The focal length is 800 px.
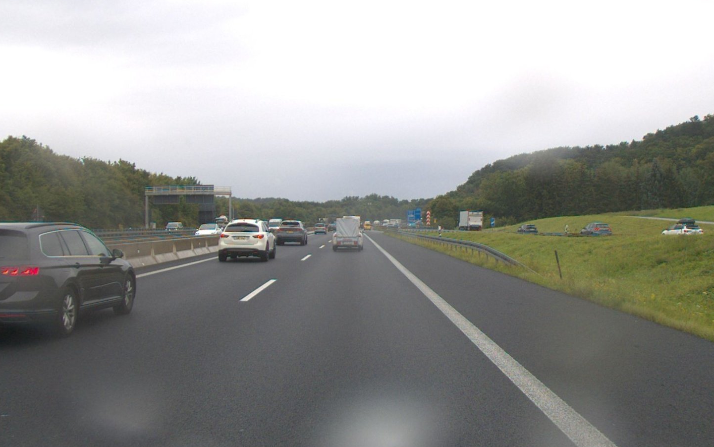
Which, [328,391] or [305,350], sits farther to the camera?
[305,350]

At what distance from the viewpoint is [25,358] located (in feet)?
29.9

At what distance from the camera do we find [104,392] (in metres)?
7.33

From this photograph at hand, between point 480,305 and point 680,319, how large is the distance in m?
3.62

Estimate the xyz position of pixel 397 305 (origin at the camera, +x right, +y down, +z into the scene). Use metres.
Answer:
(0.76, 1.47, 14.98)

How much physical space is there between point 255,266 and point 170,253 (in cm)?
457

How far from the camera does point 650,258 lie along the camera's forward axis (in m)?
26.6

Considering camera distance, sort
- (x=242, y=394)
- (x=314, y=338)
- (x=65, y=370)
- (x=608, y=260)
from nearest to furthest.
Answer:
(x=242, y=394)
(x=65, y=370)
(x=314, y=338)
(x=608, y=260)

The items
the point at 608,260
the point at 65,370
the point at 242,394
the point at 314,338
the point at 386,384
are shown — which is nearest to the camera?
the point at 242,394

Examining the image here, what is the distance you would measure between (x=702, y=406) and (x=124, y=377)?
17.7 ft

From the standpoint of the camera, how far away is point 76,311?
1081 centimetres

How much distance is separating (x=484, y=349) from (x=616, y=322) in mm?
4025

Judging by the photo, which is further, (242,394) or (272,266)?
(272,266)

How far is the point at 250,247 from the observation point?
30920mm

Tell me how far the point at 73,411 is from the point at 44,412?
0.22 meters

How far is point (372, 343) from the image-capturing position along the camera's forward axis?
1030 centimetres

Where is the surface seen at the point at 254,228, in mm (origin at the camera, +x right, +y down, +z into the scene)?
(-3959, 210, 31218)

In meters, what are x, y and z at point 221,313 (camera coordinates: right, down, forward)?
(-2.31, 1.46, 13.70)

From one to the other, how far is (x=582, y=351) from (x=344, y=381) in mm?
3553

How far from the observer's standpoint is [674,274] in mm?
22359

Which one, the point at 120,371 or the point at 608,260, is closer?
the point at 120,371

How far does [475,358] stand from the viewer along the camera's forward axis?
9302mm

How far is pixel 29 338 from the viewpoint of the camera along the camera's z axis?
9925mm
